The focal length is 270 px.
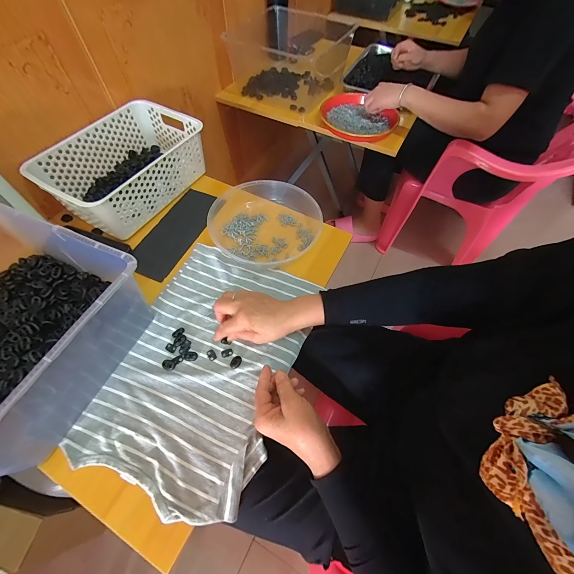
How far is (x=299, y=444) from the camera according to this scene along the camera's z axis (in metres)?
0.32

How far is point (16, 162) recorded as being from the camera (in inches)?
20.33

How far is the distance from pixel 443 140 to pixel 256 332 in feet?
2.52

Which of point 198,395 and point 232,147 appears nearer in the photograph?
point 198,395

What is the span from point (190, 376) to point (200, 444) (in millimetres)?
96

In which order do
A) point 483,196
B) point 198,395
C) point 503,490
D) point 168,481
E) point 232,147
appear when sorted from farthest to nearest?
point 232,147 → point 483,196 → point 198,395 → point 168,481 → point 503,490

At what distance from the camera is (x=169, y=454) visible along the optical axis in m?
0.37

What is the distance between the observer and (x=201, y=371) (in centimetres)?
43.2

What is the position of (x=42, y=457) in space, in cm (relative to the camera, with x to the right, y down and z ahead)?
(-32.7, 22.9, 36.5)

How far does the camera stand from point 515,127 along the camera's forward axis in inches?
30.84

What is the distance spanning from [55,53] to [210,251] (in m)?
0.45

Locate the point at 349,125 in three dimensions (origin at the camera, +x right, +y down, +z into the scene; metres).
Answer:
(0.179, -0.468, 0.795)

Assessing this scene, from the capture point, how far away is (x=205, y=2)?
2.397 ft

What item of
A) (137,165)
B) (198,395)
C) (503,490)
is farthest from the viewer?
(137,165)

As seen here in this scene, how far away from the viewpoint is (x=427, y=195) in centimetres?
95.6

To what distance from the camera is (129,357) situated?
0.44 meters

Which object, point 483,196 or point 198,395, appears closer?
point 198,395

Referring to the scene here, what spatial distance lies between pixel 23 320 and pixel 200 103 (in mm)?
795

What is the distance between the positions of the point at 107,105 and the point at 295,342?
0.67 meters

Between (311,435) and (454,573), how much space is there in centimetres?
15.5

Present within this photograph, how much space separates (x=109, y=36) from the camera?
564 millimetres

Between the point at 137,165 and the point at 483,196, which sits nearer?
the point at 137,165

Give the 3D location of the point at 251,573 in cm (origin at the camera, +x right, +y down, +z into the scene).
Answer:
(-9.6, 77.0, 72.9)
